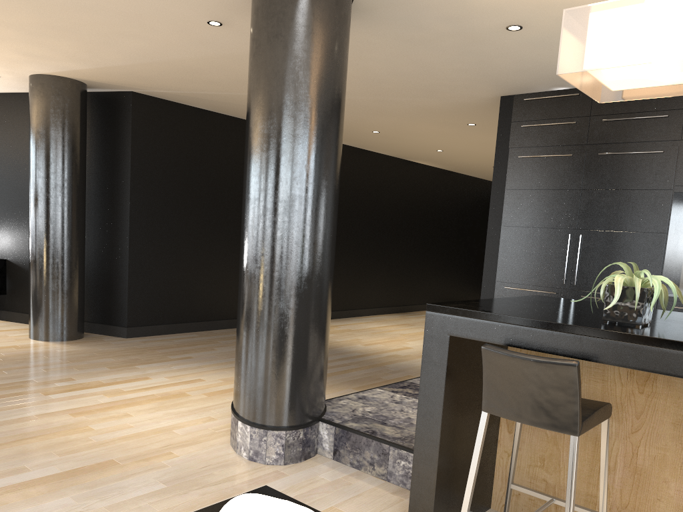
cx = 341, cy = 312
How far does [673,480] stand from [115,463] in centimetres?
275

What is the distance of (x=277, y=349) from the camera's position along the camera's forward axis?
10.8ft

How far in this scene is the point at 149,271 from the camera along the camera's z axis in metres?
6.86

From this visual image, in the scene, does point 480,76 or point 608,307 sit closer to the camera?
point 608,307

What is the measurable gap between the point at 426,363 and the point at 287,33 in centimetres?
189

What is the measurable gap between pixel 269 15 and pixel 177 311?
467 cm

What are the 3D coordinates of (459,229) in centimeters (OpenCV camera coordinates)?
(241, -171, 1205)

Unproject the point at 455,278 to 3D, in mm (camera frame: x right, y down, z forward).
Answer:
(2356, -706, 12199)

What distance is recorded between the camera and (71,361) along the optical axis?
5.48 m

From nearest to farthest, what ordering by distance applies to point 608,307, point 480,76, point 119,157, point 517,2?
point 608,307
point 517,2
point 480,76
point 119,157

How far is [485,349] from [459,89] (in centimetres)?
391

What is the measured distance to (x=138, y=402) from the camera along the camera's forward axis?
4.38m

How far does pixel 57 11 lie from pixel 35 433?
287cm

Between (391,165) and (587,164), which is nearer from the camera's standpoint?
(587,164)

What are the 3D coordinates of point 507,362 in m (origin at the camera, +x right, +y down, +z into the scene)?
(0.61, 0.18, 2.17)

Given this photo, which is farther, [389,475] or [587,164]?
[587,164]

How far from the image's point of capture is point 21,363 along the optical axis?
17.4 ft

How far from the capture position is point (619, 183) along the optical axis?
4.88 metres

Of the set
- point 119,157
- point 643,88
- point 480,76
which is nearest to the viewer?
point 643,88

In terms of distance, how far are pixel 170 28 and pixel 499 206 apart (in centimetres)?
323

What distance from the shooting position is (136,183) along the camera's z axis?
6.59 m

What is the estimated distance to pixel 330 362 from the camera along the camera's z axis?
6.22 meters

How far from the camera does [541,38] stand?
3956 millimetres
